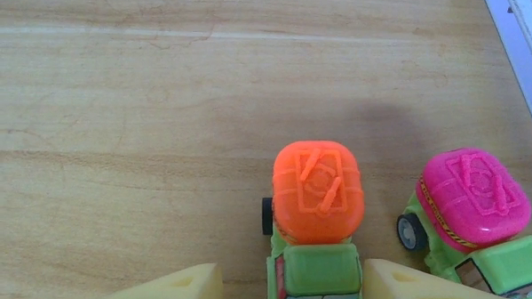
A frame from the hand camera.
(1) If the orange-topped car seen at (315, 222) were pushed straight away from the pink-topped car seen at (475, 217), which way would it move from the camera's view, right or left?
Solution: Left.
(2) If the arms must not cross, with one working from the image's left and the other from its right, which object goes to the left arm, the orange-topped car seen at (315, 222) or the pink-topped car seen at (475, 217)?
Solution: The orange-topped car.
